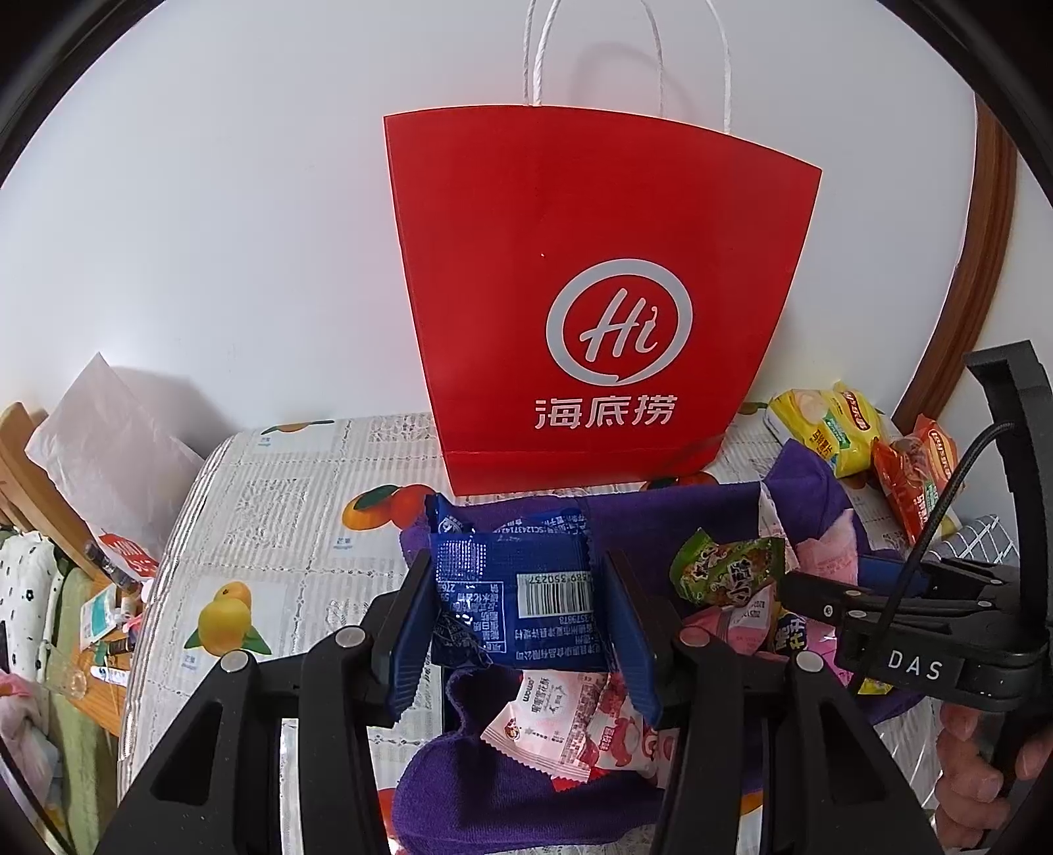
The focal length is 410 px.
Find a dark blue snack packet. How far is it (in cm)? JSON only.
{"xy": [513, 592], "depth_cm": 10.2}
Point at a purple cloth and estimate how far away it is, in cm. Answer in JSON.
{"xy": [659, 520], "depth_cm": 27.8}
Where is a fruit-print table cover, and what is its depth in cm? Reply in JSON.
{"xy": [262, 527], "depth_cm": 29.4}
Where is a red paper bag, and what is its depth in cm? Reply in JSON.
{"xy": [593, 296], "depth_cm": 19.4}
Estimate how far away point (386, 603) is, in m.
0.089
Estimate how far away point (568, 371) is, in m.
0.232
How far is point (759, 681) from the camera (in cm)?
6.2
